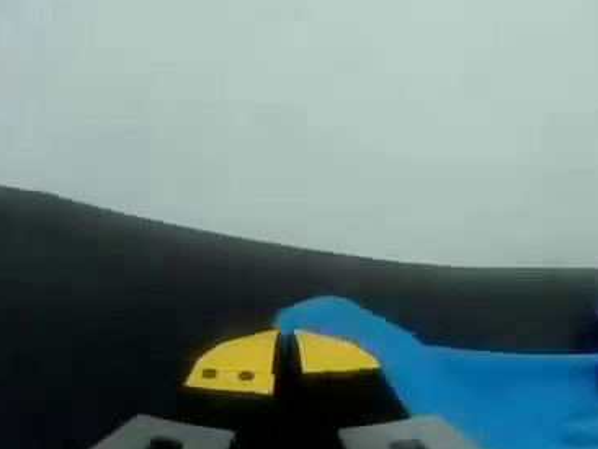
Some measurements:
**Question:** From where this photo was taken, how far away is the spot at (410, 159)?
**Answer:** about 31.8cm

**Question:** I want to know how far the spot at (134, 200) is from the camera.
**Answer:** about 34.4cm

**Question:** Quick sanity check: the spot at (7, 56) more than 12cm out from the camera? Return a boolean.
**Answer:** true

**Question:** Compare the depth of the spot at (131, 43) and the spot at (459, 384). Which is farther?
**Answer:** the spot at (131, 43)

